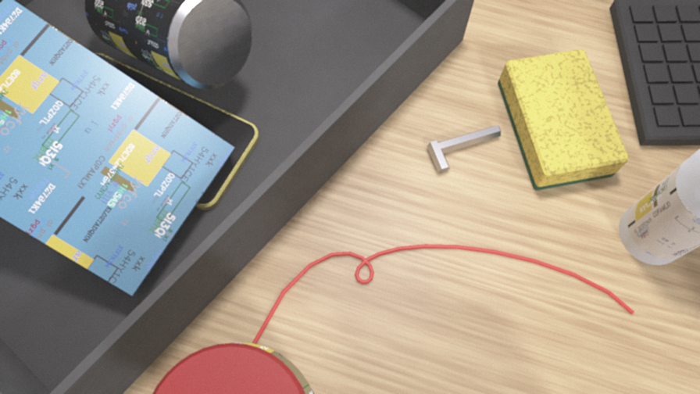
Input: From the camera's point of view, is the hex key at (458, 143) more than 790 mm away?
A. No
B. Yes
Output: A.
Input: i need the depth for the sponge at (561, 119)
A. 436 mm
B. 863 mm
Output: A.
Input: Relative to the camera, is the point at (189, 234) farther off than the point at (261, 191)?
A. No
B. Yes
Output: B.
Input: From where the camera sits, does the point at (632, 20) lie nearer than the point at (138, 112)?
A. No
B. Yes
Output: A.
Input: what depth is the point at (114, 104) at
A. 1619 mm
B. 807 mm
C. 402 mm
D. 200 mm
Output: C.
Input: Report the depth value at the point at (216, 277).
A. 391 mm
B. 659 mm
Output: A.
